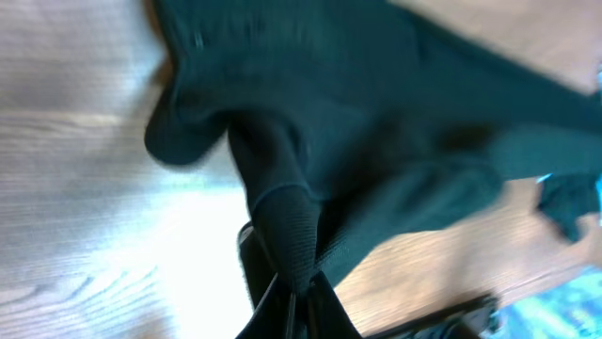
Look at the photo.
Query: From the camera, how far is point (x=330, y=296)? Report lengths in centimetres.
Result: 7.1 cm
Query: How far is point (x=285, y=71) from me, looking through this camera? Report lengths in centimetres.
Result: 32.0 cm
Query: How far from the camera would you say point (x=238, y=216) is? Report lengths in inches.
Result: 13.8 in
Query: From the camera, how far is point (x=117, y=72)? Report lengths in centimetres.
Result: 26.1 cm
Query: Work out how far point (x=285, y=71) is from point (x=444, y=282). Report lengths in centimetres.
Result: 48.9 cm
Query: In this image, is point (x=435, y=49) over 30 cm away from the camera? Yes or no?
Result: yes
